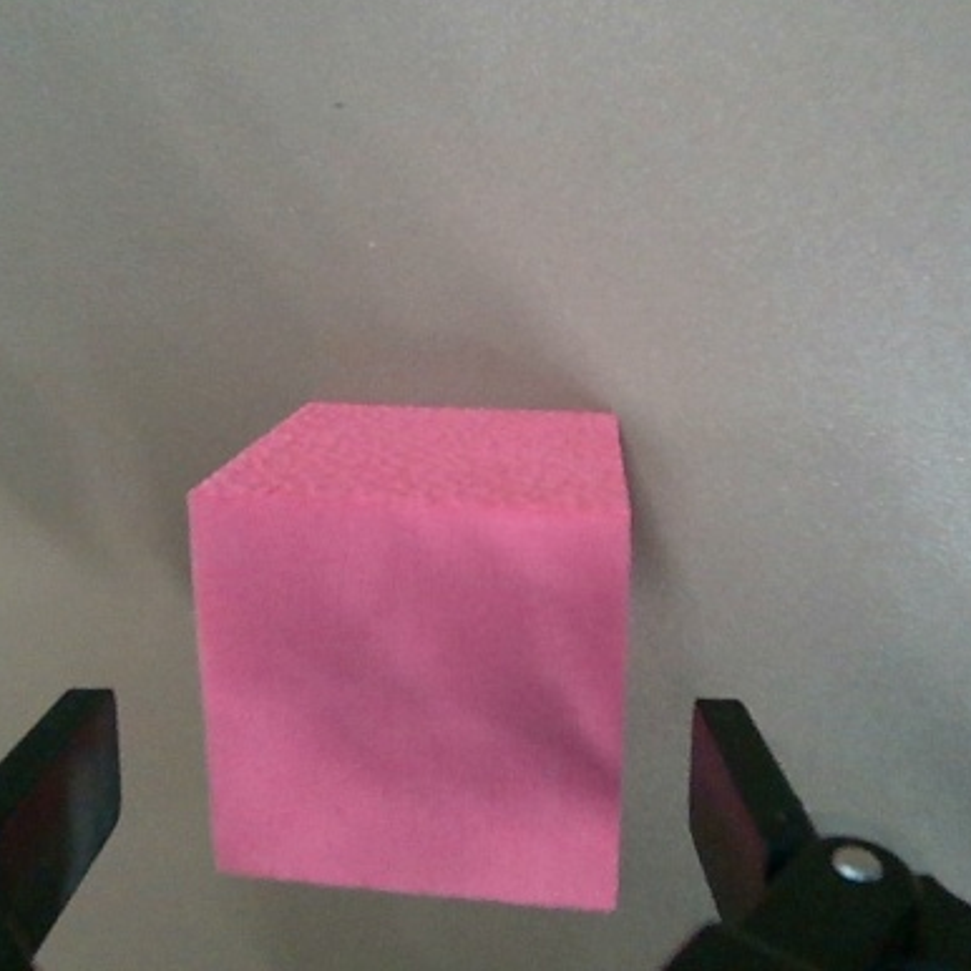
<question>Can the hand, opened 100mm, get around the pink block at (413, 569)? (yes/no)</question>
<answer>Yes.</answer>
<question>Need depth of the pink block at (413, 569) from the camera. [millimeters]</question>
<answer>Depth: 130mm.</answer>
